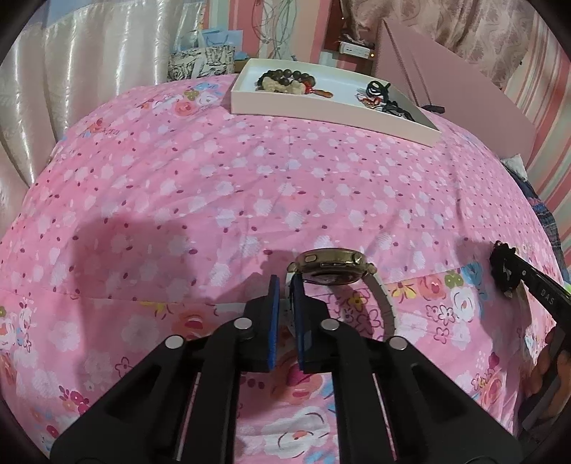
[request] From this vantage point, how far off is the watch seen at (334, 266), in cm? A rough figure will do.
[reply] That's 12 centimetres.
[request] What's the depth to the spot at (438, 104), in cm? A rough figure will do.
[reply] I'd say 86 centimetres.
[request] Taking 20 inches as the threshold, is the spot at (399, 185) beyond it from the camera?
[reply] No.
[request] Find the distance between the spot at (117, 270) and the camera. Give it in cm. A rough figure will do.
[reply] About 12 centimetres from the camera.
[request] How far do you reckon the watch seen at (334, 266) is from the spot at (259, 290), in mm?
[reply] Estimated: 49 millimetres.
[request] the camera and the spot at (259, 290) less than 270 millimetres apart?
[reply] Yes.
